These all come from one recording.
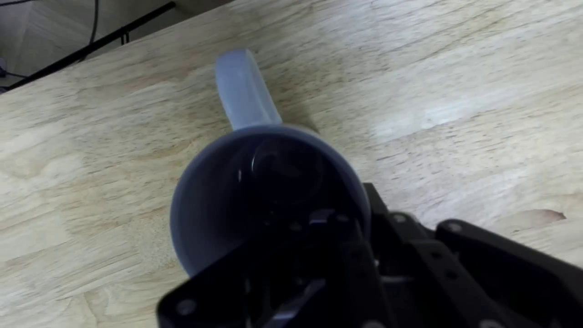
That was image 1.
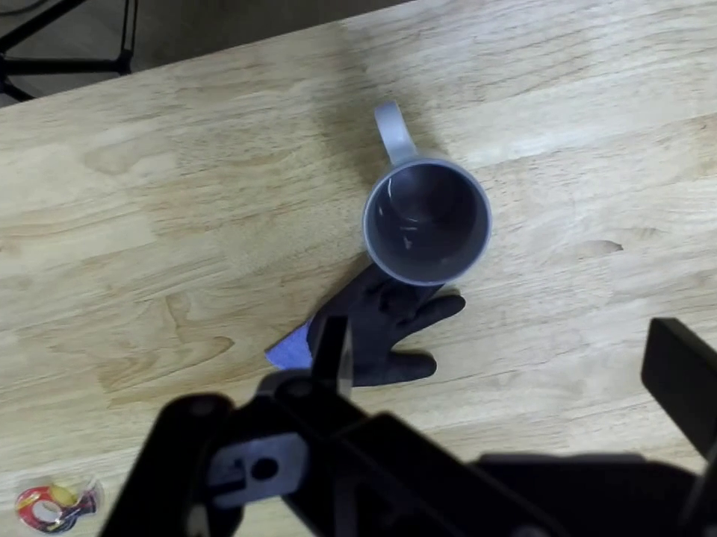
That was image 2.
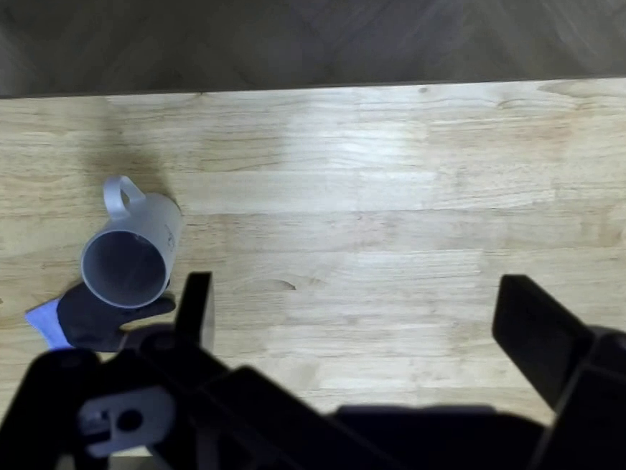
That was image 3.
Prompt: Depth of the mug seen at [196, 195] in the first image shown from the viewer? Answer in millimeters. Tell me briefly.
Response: It's roughly 153 mm from the lens.

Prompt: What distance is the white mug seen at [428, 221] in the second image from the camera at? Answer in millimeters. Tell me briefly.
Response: Looks like 474 mm.

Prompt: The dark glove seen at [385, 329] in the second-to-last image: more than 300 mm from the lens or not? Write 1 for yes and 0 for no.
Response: 1

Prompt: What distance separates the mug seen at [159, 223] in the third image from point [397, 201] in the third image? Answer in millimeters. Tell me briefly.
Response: It comes to 266 mm.

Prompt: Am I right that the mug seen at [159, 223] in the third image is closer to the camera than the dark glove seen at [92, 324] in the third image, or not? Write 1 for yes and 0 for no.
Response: 1

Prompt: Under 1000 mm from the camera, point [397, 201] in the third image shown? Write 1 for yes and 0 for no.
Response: 1

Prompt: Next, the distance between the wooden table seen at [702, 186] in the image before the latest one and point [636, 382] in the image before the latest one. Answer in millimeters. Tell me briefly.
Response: 198 mm or so.

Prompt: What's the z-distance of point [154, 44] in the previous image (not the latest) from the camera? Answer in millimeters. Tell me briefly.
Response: That's 1104 mm.

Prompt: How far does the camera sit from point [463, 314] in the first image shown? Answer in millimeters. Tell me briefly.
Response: 73 mm.

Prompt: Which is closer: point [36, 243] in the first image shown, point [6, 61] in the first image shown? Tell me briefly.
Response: Point [36, 243] in the first image shown is nearer.

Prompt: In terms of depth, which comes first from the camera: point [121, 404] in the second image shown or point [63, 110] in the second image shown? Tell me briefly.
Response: It looks like point [63, 110] in the second image shown is nearer.

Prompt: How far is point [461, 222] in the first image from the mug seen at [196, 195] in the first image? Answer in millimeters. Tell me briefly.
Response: 110 mm

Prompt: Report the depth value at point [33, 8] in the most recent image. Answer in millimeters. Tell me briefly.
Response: Estimated at 1110 mm.

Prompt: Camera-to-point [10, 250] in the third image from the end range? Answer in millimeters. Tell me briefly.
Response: Maybe 313 mm.

